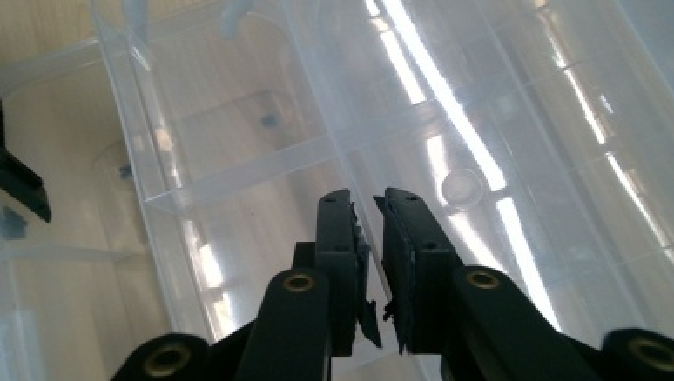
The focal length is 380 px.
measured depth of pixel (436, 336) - 7.6 centimetres
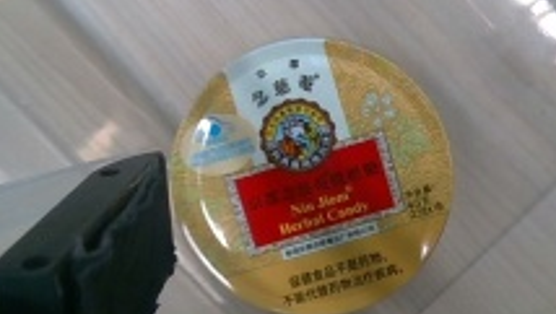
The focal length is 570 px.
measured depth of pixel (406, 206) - 13.4 centimetres
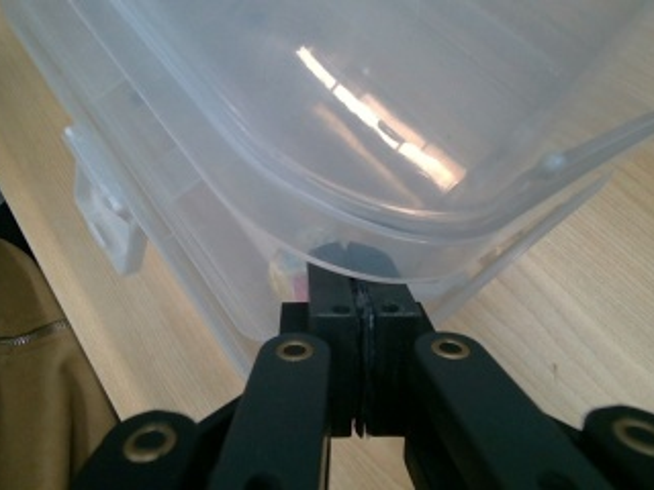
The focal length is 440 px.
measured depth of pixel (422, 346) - 7.3 centimetres
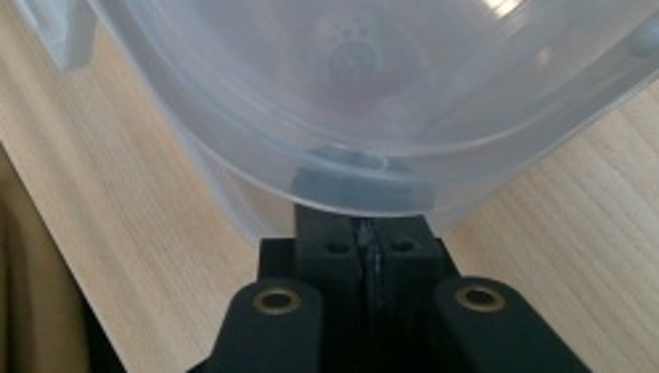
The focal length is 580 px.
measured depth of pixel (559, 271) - 23.4 centimetres
